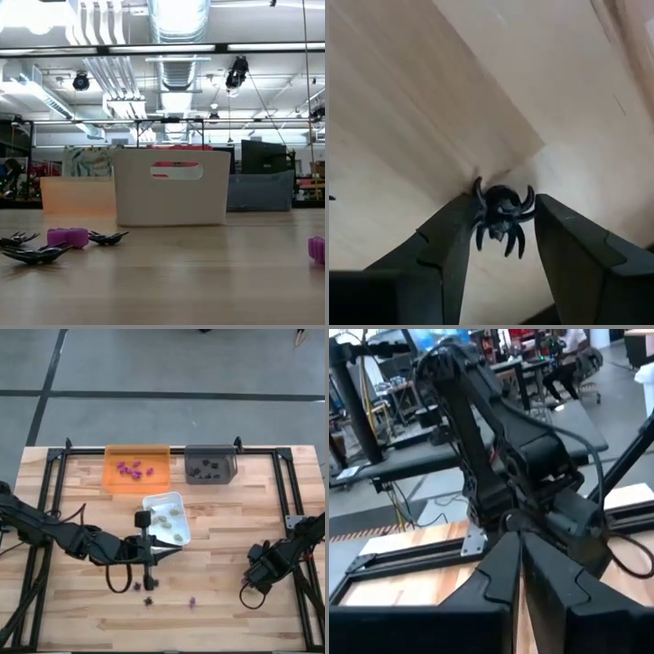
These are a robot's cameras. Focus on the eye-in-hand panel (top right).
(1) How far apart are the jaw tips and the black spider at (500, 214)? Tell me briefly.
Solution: The black spider at (500, 214) lies roughly 0.004 m from the fingertips.
